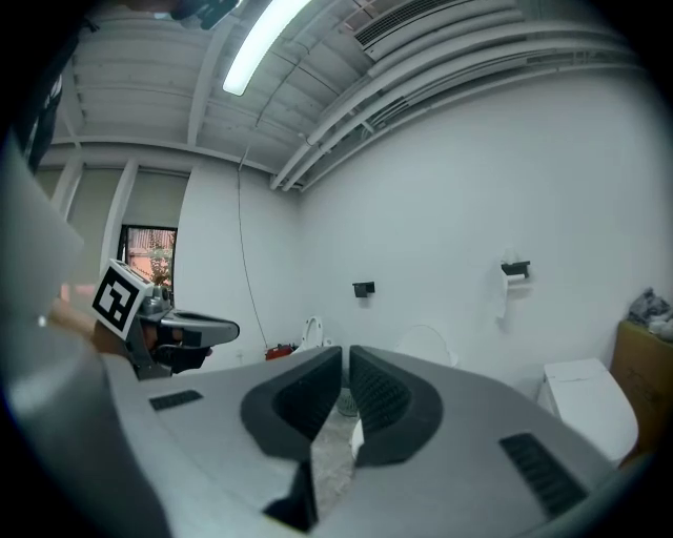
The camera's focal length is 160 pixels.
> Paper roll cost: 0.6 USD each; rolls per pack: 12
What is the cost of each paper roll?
Each paper roll costs 0.6 USD.
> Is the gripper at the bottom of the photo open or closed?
Nearly closed, with a small gap
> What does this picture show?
A fisheye view past a grey gripper with black finger pads shows a white-walled room with toilets, a toilet paper roll on a wall holder, exposed ceiling pipes, and another gripper bearing a black-and-white square marker on the left.
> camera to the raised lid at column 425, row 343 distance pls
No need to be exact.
0.8m
